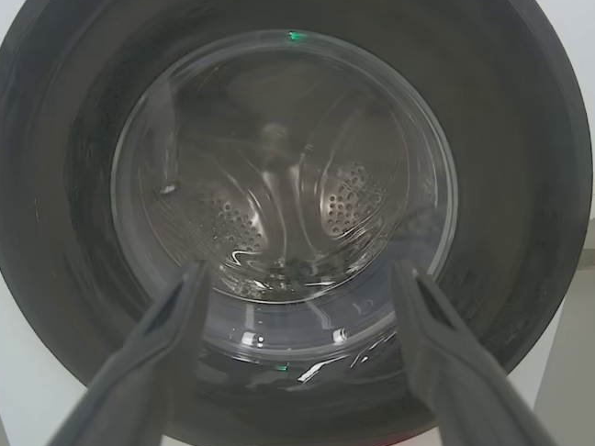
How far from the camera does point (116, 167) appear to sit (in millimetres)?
404

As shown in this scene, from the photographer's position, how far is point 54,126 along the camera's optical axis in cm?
35.5

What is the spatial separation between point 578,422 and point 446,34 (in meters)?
0.81

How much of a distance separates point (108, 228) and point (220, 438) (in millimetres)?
242

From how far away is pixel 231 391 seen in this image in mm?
450

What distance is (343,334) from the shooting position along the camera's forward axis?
47.5 centimetres

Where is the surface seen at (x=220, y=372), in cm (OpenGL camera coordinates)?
(-7.7, -15.1, -44.9)

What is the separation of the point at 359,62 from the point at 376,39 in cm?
2.9

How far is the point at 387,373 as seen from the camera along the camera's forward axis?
45.1cm

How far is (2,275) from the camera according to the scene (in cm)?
39.6

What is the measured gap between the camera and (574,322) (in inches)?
43.82

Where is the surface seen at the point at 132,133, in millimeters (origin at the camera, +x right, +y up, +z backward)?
(-145, 78, -396)

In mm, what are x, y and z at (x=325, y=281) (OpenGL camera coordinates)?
(31, -65, -490)

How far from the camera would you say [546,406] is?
83.0cm

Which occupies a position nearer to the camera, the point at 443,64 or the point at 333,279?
the point at 443,64

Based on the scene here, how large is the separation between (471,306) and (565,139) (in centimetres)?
17.0

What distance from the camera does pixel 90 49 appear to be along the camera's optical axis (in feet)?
1.10

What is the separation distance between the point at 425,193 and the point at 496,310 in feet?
0.42

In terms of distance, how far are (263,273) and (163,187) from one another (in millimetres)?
139
